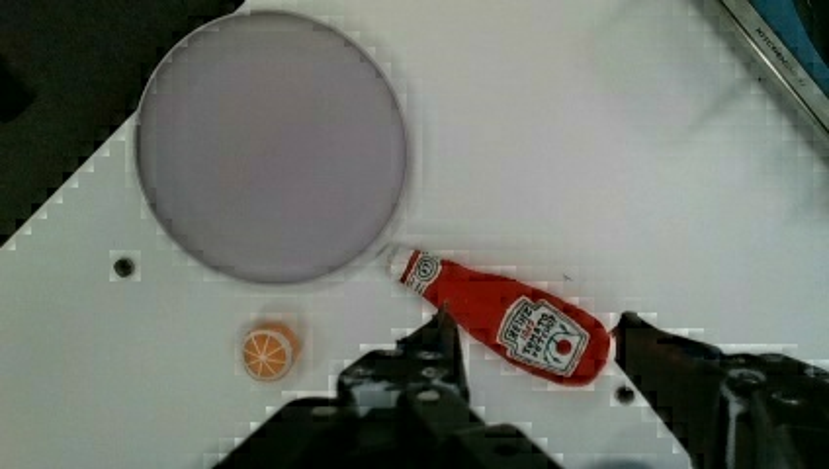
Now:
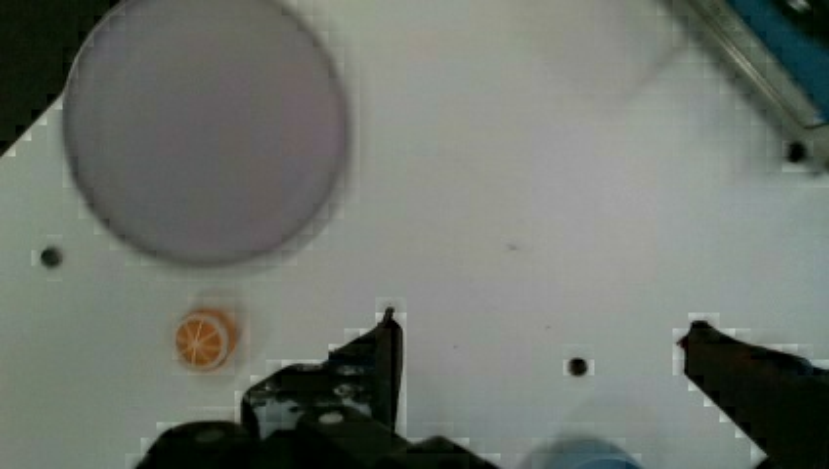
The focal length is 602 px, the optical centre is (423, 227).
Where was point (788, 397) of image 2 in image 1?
on the gripper
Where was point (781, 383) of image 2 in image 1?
on the gripper
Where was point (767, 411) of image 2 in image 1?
on the gripper
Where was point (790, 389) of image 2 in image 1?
on the gripper
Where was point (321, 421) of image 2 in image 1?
on the gripper
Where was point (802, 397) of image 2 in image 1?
on the gripper
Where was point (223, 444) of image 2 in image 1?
on the gripper
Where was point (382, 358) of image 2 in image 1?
on the gripper
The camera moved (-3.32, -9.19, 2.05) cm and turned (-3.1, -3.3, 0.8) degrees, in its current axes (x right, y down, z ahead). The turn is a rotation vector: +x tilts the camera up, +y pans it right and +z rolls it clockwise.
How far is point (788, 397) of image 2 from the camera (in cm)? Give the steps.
In image 1: it moves with the camera, so can't triangulate
Depth by eye ≈ 12.4 cm
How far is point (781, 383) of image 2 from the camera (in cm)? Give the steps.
In image 1: it moves with the camera, so can't triangulate
Depth by eye ≈ 12.7 cm
